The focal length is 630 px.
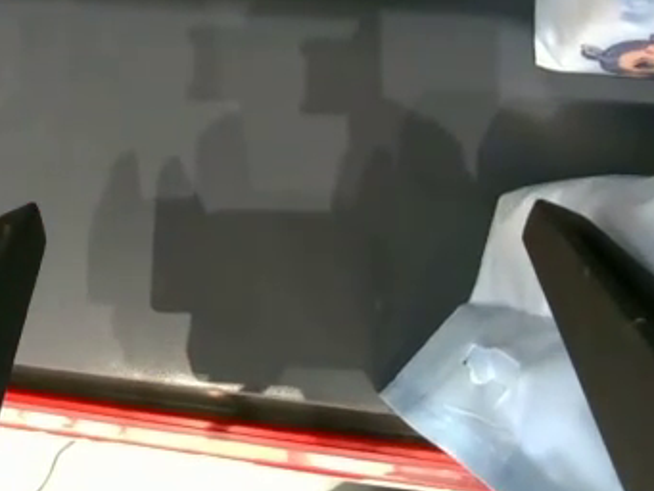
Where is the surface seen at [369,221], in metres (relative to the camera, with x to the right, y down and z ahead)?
(0.013, -0.008, 0.205)

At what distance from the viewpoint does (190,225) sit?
20.0 cm

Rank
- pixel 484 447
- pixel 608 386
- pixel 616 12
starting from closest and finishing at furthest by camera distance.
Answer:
pixel 608 386 → pixel 484 447 → pixel 616 12

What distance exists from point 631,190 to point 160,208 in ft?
0.438

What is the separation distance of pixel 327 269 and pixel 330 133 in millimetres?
44

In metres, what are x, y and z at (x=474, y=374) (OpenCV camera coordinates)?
(0.032, 0.029, 0.145)

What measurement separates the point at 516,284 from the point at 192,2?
13.7cm

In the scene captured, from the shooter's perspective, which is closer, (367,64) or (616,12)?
(616,12)

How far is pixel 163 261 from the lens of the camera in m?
0.198

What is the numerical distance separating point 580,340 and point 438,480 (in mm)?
103

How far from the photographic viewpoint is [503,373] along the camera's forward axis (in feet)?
0.458

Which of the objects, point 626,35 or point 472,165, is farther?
point 472,165

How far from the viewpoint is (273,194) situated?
20.3cm

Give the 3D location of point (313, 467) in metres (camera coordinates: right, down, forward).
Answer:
(-0.004, 0.069, 0.198)

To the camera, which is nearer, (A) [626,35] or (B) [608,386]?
(B) [608,386]

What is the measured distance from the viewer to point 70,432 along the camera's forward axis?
193mm

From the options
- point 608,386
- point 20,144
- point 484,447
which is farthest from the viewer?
point 20,144

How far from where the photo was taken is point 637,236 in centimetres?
11.5

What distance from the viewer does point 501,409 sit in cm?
13.8

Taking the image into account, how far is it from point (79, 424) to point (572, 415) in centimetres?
14.3

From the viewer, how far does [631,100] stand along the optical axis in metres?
0.214

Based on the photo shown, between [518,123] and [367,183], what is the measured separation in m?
0.052

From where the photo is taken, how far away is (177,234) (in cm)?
19.9
